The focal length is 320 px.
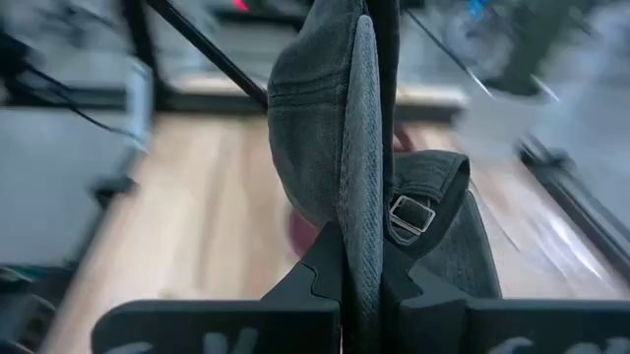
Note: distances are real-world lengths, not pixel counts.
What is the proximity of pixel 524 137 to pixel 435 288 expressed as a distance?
646mm

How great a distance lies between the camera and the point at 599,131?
96.25 inches

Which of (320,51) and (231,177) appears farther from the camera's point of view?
(231,177)

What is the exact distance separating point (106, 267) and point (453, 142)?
0.636 meters

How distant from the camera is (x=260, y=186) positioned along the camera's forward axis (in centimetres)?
51.3

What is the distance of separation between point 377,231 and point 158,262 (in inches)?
15.38

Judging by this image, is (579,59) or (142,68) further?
(579,59)

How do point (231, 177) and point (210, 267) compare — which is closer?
point (210, 267)

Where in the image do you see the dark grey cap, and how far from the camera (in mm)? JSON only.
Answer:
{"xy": [339, 138], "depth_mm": 106}

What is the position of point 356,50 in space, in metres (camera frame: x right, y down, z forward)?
(0.012, -0.038, 0.094)

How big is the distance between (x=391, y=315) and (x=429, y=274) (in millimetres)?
13

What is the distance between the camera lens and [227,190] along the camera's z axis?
0.499 m

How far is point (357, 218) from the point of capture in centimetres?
8.4

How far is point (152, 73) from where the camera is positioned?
22.45 inches

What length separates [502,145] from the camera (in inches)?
23.33

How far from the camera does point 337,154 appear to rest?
0.355ft

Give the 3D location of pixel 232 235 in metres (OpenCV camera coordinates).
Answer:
(-0.114, 0.078, 0.439)

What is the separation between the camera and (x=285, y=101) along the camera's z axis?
0.129 metres
